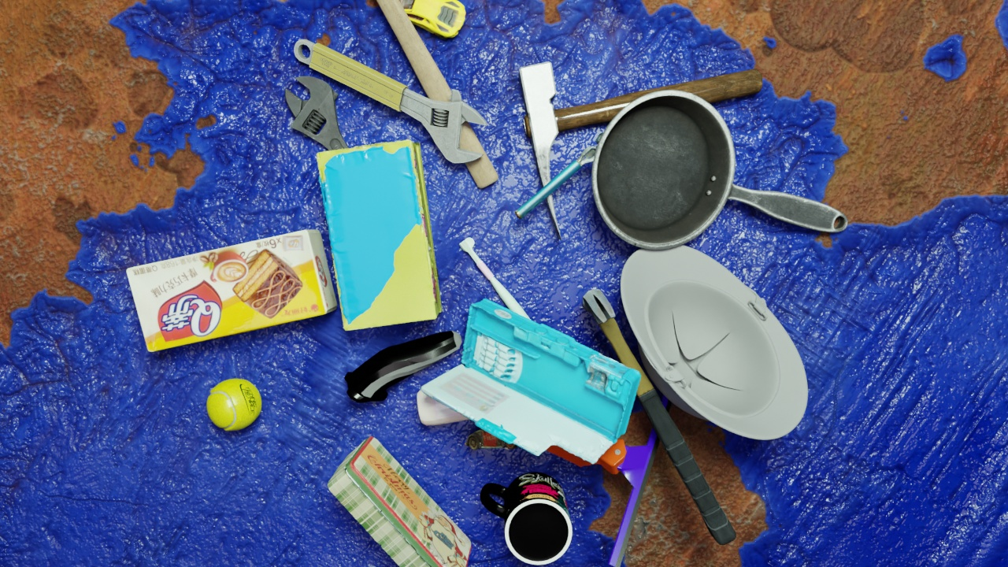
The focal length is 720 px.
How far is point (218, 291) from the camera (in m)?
0.881
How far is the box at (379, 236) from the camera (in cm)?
88.8
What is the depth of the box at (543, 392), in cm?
83.8
